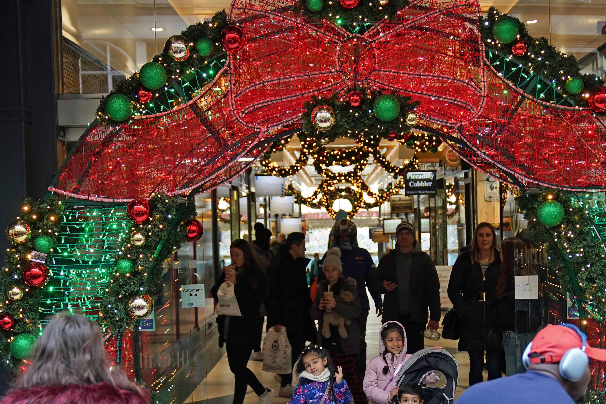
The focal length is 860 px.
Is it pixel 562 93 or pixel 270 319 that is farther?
pixel 270 319

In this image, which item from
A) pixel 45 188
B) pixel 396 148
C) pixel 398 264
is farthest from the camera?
pixel 396 148

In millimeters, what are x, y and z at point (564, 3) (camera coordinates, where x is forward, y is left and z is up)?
(6692, -2048, 1550)

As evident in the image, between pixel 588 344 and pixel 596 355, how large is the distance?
2.43 meters

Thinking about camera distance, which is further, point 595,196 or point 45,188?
point 45,188

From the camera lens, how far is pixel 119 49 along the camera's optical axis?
7072 millimetres

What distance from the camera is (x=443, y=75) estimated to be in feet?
18.3

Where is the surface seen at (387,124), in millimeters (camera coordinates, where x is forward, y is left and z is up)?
(5452, -538, 490)

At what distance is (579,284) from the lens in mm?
5254

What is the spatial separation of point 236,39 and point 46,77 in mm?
1924

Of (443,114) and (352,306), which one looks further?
(352,306)

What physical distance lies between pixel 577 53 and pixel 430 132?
1.75 meters

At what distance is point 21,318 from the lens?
5.44 metres

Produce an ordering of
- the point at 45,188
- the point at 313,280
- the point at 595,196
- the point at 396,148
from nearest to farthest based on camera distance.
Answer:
the point at 595,196, the point at 45,188, the point at 313,280, the point at 396,148

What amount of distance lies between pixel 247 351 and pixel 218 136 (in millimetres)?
2880

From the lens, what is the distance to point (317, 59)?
5620 mm

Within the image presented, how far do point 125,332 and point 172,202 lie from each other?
0.90 meters

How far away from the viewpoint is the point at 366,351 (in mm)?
10996

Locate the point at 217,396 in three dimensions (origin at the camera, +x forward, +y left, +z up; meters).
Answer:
(8.93, 0.89, -2.03)

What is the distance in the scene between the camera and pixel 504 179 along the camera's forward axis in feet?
18.5

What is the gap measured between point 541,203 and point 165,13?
341cm

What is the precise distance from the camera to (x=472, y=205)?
45.1ft

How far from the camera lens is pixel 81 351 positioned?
3112 mm
